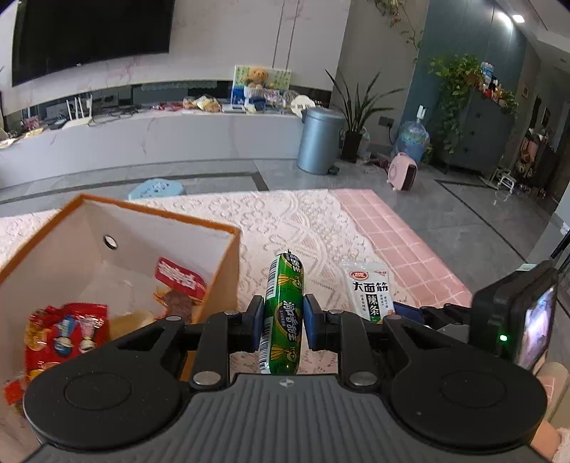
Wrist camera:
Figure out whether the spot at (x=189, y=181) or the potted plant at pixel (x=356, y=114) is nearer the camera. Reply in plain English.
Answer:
The spot at (x=189, y=181) is the nearer one.
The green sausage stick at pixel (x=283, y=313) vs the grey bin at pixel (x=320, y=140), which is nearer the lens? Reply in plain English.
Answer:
The green sausage stick is closer to the camera.
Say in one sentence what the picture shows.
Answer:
The picture shows a robot gripper in a living space, with an open box of packets beside it and a long white bench in the background.
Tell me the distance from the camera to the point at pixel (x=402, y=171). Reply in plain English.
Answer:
I'd say 1.57 metres.
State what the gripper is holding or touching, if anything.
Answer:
A shiny green packet.
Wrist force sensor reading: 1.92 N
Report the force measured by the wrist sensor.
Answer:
The wrist force sensor reads 1.92 N.
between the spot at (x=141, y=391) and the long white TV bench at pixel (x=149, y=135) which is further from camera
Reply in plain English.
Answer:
The long white TV bench at pixel (x=149, y=135) is further.
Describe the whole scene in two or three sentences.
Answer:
A black gripper is held over a light-coloured floor in a room, with an open box of colourful packets on the left. Behind it, a long low white bench runs along the wall beneath a dark screen, with small items on top. Near the right end of the bench are a grey-blue bin, a plant with long leaves and a small pink object on the floor.
